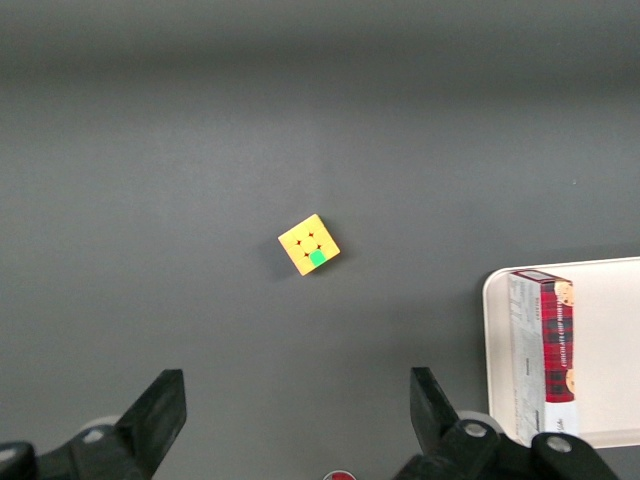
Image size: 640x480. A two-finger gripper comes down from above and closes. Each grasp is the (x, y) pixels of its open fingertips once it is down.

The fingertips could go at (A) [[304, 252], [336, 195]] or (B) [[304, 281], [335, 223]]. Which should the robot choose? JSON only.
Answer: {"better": "B", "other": "finger_hits_object"}

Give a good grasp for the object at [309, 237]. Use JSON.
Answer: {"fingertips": [[285, 259], [334, 227]]}

